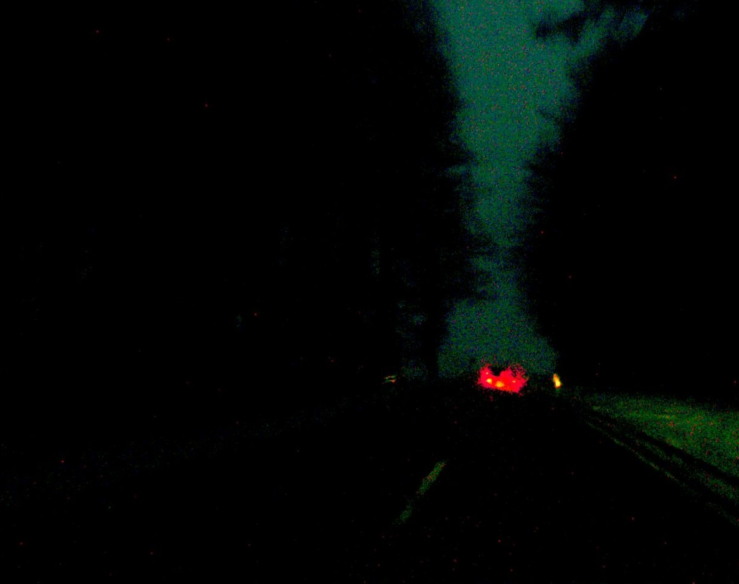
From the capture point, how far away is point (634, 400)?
1962cm

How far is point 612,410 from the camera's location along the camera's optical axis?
1722 centimetres

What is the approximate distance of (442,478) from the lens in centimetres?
777

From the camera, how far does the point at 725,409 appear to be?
12661mm

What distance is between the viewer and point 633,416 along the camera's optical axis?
1530 cm

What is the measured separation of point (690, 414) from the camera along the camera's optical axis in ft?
43.1

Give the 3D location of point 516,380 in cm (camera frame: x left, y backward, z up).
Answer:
(-704, -2917, -426)

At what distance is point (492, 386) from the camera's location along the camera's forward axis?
29.3 meters

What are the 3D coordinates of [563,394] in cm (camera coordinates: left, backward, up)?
(-861, -2630, -453)

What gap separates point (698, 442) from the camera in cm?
940

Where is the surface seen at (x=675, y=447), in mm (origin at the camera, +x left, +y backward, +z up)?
(-5085, -9255, -2579)

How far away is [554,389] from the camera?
26394 millimetres
